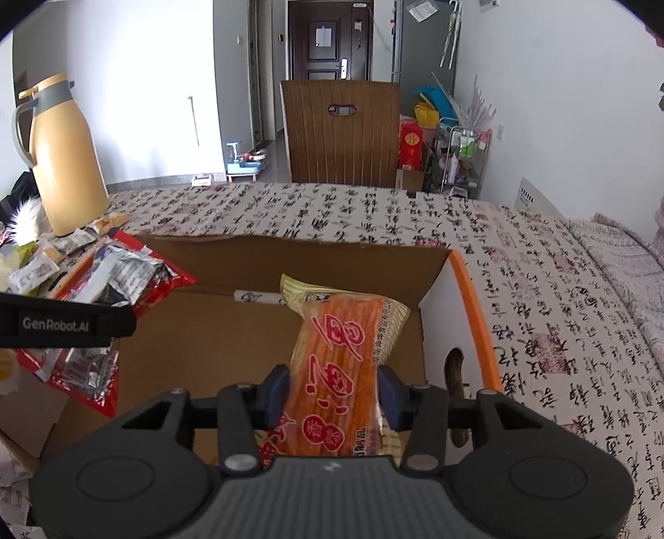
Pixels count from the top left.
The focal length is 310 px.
The surface at (172, 77) lies at roughly one hundred eighty-four centimetres from the camera.
The surface at (496, 102) lies at roughly one hundred thirty-six centimetres from the camera.
The surface at (505, 369) lies at roughly twenty-three centimetres from the camera.
The surface at (324, 423) lies at roughly twelve centimetres from the camera.
The surface at (297, 422) lies at roughly twelve centimetres from the camera.
The surface at (501, 280) lies at roughly thirty-two centimetres from the camera.
